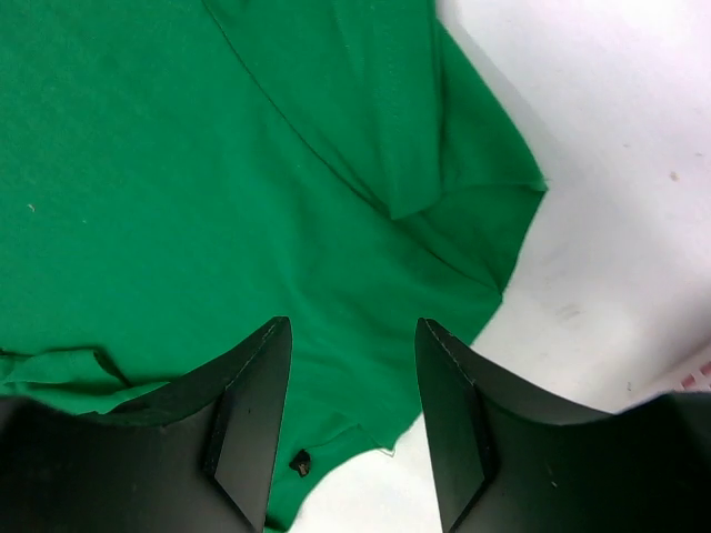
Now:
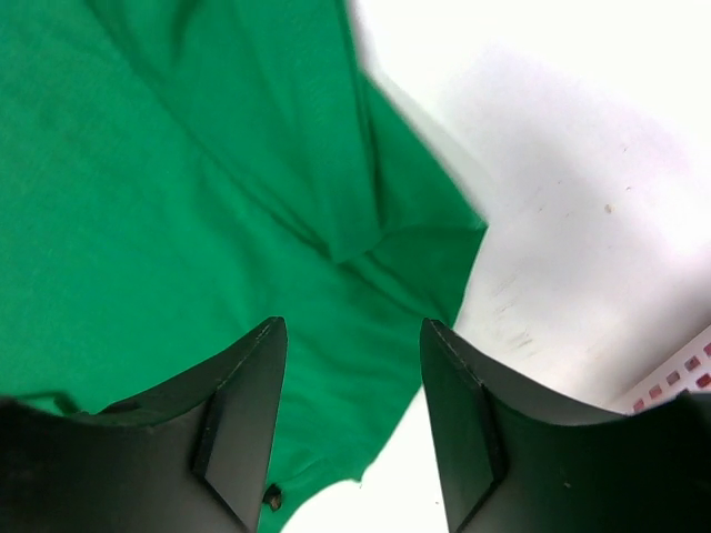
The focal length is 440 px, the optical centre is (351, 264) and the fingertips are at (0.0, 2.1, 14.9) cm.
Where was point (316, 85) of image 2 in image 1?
[392, 30]
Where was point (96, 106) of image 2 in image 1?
[162, 46]
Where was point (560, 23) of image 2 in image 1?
out of view
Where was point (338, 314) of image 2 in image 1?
[387, 274]
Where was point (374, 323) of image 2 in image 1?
[423, 285]
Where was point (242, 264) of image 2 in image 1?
[294, 220]
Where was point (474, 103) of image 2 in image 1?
[547, 59]
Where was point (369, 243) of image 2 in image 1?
[426, 202]
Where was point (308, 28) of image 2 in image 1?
out of view
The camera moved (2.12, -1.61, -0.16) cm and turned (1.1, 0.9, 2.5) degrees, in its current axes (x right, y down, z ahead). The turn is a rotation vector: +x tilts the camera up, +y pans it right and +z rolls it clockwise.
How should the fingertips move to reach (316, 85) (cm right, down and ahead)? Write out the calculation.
Same point in image 1: (392, 30)
Lens distortion: small
Without the rotation = (392, 30) rotated by (-1.1, -0.9, -2.5) degrees = (375, 40)
Parallax in x = 375 − 316 = 59 px
Pixels from centre = 375 − 351 = 24 px
Depth = (focal length × move right − pixels from centre × move ahead) ÷ parallax = (440 × 2.12 − 24 × (-0.16)) ÷ 59 = (932.8 − (-3.84)) ÷ 59 = 936.64 ÷ 59 = 15.9 cm
Right of the camera = (x − centre x) × depth ÷ focal length = (316 − 351) × 15.9 ÷ 440 = -1.3 cm
Down from the camera = (y − centre y) × depth ÷ focal length = (85 − 264) × 15.9 ÷ 440 = -6.5 cm
From the fingertips = (right, down, depth) − fingertips = (-1.3, -6.5, 15.9) − (0.0, 2.1, 14.9) = (-1.3, -8.6, 1.0) cm
Between the fingers? no
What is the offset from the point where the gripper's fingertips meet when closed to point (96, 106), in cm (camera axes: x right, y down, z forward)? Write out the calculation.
Same point in image 1: (162, 46)
Lens distortion: small
Without the rotation = (162, 46) rotated by (-1.1, -0.9, -2.5) degrees = (146, 63)
Parallax in x = 146 − 96 = 50 px
Pixels from centre = 146 − 351 = -205 px
Depth = (focal length × move right − pixels from centre × move ahead) ÷ parallax = (440 × 2.12 − (-205) × (-0.16)) ÷ 50 = (932.8 − 32.8) ÷ 50 = 900 ÷ 50 = 18.0 cm
Right of the camera ≈ -10.6 cm
Down from the camera ≈ -6.6 cm
From the fingertips = (right, down, depth) − fingertips = (-10.6, -6.6, 18.0) − (0.0, 2.1, 14.9) = (-10.6, -8.7, 3.1) cm
Between the fingers? no
